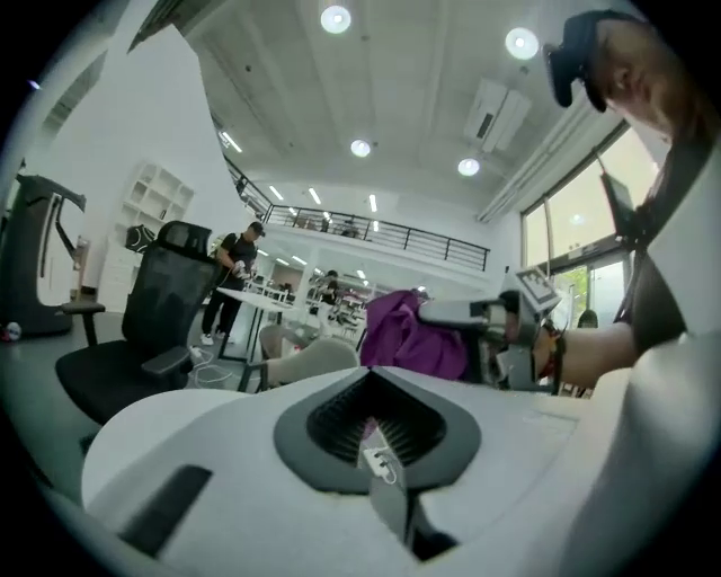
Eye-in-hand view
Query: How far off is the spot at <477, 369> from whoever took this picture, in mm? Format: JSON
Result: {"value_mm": 165}
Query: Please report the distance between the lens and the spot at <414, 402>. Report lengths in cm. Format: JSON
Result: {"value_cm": 7.0}
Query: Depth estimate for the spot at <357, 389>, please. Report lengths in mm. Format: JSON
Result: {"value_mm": 89}
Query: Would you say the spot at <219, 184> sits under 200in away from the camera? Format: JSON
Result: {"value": true}
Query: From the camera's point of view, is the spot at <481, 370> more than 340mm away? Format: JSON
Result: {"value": false}
